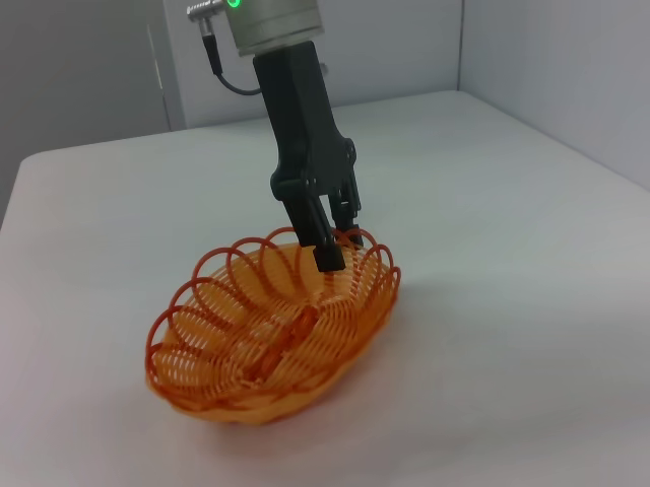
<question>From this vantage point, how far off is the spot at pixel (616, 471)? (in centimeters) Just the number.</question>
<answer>31.4</answer>
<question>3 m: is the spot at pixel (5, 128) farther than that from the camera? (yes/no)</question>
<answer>no</answer>
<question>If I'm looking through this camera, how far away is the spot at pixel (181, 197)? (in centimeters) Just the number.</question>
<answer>63.4</answer>
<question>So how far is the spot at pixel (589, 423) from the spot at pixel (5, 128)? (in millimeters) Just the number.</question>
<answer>1004</answer>
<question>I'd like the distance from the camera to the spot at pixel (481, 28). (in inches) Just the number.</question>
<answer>31.8</answer>
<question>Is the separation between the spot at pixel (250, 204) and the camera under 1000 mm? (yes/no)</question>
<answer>yes</answer>
